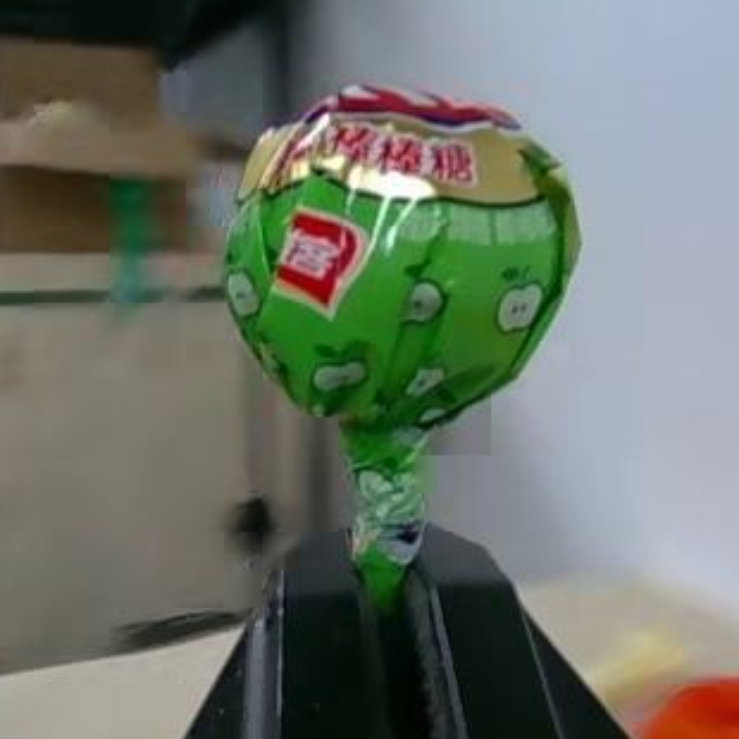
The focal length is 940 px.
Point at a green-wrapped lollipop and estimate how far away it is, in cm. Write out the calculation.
Location: (396, 280)
Edges: (228, 235), (500, 389)
Apparent size = √((500 − 228)² + (389 − 235)²) = 313 px
True size ≈ 3.0 cm
Depth = focal length × true size ÷ apparent size = 940 × 3.0 ÷ 313 = 9.0 cm
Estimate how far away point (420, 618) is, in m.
0.077
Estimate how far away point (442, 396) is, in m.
0.088
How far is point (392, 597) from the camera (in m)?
0.086
